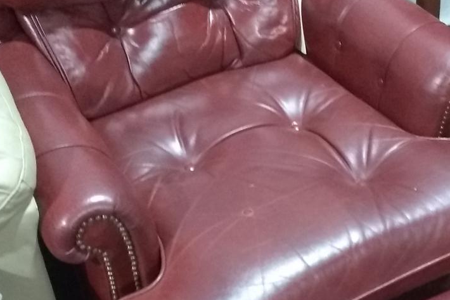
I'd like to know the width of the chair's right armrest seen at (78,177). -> 0.12 m
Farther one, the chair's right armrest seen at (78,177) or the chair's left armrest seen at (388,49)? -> the chair's left armrest
